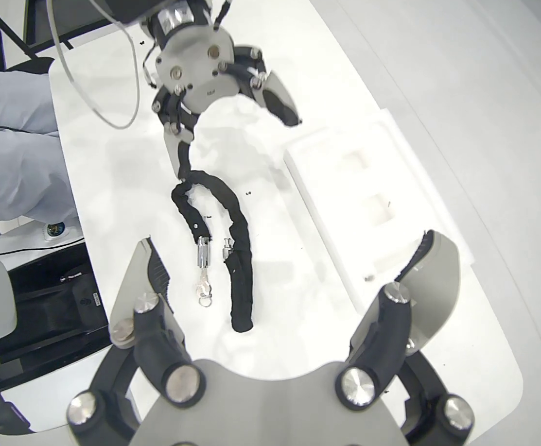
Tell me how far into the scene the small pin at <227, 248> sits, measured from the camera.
That's 0.394m.
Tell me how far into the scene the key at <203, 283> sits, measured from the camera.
That's 0.385m.
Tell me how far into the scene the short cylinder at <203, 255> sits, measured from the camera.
That's 0.390m.
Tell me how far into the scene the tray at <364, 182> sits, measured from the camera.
That's 0.391m.
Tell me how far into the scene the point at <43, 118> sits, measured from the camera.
That's 0.554m.
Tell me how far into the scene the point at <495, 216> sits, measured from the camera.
That's 1.017m.
